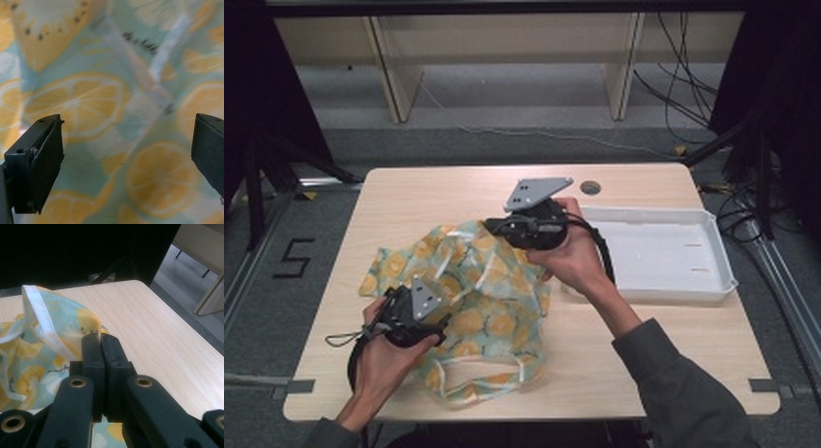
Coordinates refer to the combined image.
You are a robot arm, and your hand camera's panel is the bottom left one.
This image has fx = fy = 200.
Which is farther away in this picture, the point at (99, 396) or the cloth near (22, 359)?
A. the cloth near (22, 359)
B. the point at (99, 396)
A
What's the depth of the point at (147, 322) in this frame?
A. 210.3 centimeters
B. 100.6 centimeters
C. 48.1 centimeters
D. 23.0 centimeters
C
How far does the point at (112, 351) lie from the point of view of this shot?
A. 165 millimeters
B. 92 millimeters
B
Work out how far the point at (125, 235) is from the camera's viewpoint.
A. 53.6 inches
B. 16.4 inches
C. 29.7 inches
A
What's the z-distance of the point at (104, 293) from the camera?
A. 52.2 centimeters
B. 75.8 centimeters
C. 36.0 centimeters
A
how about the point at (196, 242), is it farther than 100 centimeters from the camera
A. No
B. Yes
B
